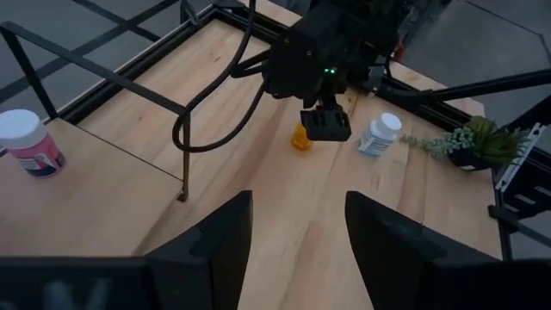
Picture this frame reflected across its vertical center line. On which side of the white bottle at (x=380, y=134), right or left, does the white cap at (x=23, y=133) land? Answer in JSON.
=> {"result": "right"}
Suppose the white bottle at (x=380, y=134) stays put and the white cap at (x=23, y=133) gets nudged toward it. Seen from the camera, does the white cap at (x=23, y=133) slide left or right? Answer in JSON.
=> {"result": "right"}
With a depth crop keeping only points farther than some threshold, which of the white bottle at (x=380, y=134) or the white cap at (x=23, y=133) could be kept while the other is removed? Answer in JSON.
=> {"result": "the white bottle"}
